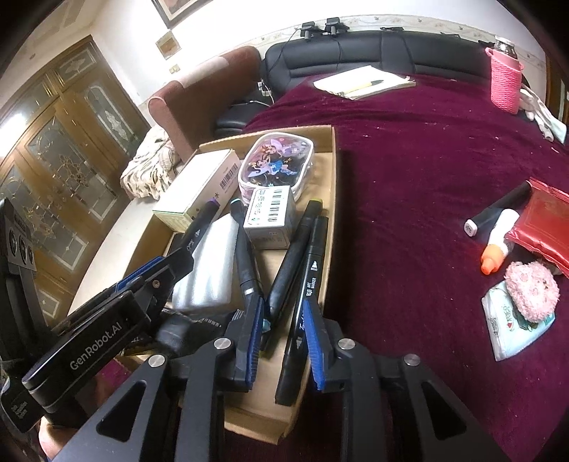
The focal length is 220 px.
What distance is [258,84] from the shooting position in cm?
121.2

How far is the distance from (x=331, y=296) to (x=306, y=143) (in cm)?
17.4

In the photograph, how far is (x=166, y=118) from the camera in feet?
3.124

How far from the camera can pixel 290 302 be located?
163 millimetres

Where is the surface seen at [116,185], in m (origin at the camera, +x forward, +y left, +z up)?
(2.225, 2.185, 0.788)

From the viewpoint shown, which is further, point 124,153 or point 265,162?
point 124,153

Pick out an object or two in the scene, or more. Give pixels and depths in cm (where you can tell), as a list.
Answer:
- tissue pack (512,330)
- red pouch (544,224)
- white-capped marker (497,209)
- black labelled marker (307,269): 15.6 cm
- pen (375,82): 35.5 cm
- pink-sleeved bottle (505,81)

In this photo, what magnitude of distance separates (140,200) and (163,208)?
266.9 centimetres

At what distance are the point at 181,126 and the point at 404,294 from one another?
1293 mm

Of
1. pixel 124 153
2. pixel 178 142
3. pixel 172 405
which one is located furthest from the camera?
pixel 124 153

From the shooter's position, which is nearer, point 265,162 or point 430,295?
point 430,295

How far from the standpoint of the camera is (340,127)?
0.291 metres

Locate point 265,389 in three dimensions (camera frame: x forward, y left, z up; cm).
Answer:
(13.3, 1.1, -10.4)

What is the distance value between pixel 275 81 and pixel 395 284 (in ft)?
5.071

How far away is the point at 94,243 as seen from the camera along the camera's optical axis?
2035 millimetres

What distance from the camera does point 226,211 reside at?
0.236m

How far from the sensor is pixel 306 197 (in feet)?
0.731

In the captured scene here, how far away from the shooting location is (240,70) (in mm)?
1158
